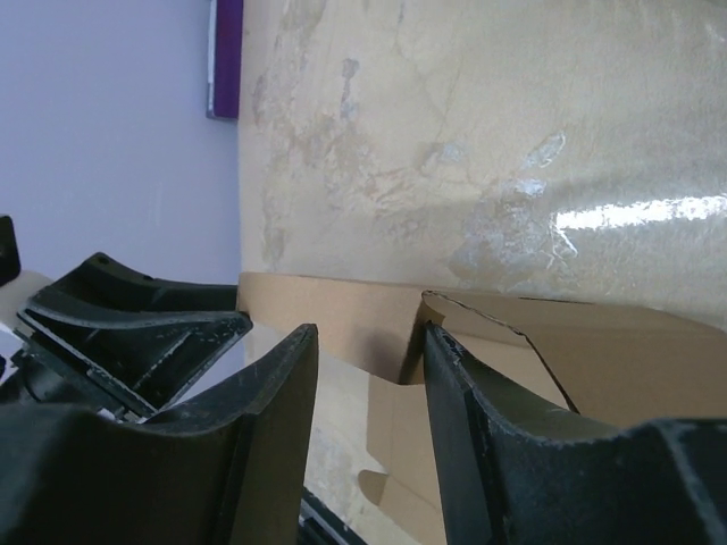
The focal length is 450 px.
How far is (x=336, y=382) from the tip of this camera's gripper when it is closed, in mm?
327

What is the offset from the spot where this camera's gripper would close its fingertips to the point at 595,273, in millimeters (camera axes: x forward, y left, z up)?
(78, -116, 21)

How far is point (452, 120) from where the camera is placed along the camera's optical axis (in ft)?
1.017

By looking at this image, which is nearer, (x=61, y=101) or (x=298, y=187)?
(x=298, y=187)

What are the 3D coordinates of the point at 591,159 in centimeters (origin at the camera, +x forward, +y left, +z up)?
(22.8, -11.2, 6.2)

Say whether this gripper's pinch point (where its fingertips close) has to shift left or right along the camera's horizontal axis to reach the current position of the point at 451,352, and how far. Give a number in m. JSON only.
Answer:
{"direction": "right", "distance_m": 0.021}

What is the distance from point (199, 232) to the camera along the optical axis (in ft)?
2.371

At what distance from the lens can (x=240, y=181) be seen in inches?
27.94

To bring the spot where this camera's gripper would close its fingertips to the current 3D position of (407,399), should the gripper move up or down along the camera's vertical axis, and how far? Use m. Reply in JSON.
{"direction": "down", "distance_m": 0.079}

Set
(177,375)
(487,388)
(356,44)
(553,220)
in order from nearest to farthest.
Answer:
(487,388) → (553,220) → (177,375) → (356,44)

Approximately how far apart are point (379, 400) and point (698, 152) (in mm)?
295

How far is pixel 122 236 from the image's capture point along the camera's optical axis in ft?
2.179

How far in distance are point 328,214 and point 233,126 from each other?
0.388m

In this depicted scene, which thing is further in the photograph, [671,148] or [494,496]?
[671,148]

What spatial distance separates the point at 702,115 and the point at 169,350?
11.63 inches

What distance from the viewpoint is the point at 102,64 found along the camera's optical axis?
0.644 m

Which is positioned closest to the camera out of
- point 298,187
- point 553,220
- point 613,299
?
point 613,299

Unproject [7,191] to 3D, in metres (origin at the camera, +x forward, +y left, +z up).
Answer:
(0.591, 0.489, 0.118)

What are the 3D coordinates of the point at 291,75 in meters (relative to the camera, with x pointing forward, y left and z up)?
(0.533, 0.097, 0.245)

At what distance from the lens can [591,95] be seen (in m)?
0.226

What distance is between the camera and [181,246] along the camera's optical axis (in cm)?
70.8

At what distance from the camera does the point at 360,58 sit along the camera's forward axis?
404 mm

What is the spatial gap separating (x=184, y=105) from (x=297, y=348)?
0.715m

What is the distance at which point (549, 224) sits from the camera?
24.9 centimetres

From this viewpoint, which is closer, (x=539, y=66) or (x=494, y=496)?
(x=494, y=496)

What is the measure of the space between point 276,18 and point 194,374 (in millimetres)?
487

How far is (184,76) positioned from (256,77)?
5.93 inches
